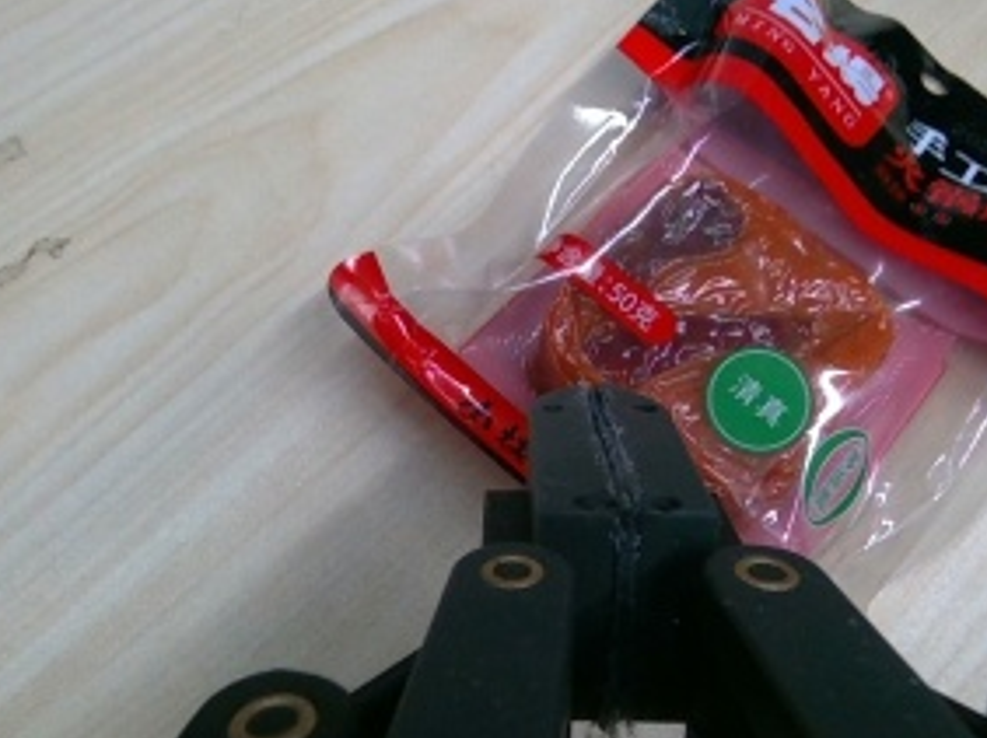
I'd like to know the distance between the round green sticker at (x=757, y=396) and the packet at (x=785, y=243).
0.034 metres
Hey, how wide's the round green sticker at (x=757, y=396)?
0.017 metres
